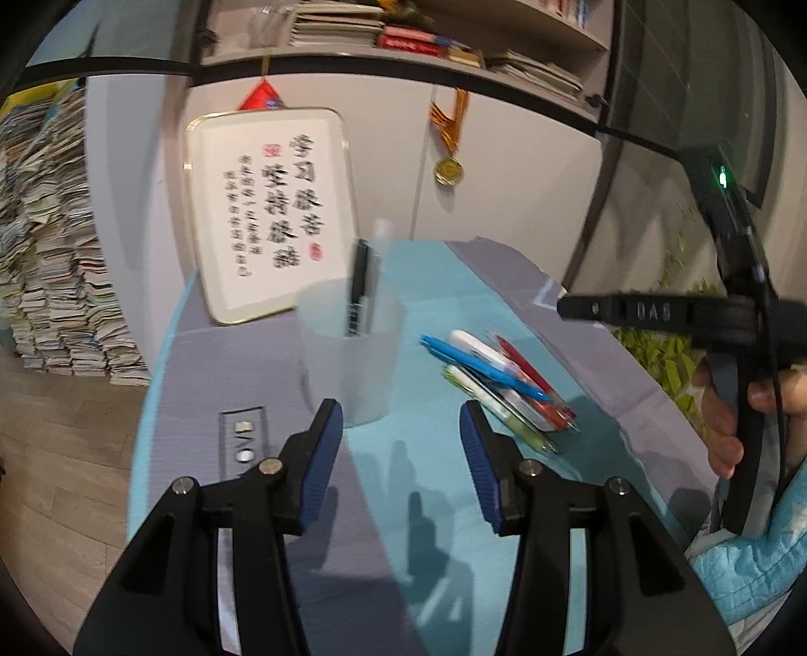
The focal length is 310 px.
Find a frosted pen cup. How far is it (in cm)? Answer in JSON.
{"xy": [348, 370], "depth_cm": 19.1}
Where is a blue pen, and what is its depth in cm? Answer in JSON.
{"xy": [438, 347], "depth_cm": 30.8}
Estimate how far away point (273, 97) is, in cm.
39.9
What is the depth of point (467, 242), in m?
0.571
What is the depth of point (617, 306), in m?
0.130
